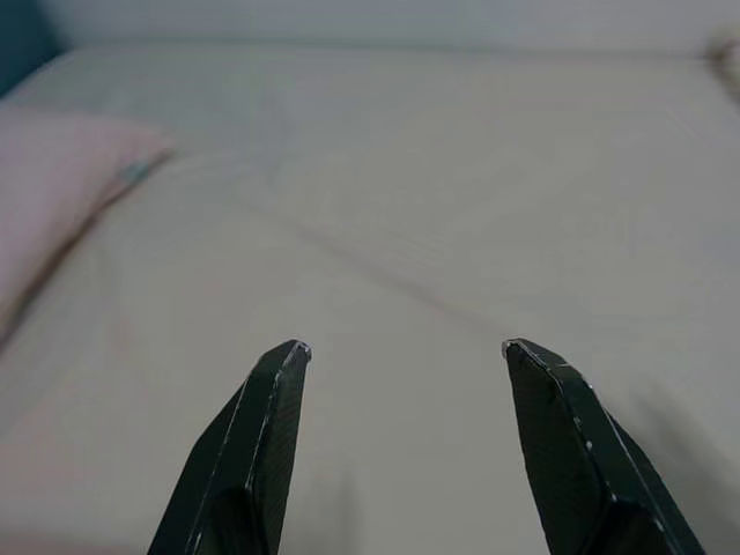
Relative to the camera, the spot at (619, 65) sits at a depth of 84.2 cm.
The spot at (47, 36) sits 93.4 cm from the camera.
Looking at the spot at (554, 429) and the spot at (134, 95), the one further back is the spot at (134, 95).
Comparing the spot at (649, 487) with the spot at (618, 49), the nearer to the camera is the spot at (649, 487).
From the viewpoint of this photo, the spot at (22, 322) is 50.9 cm away.
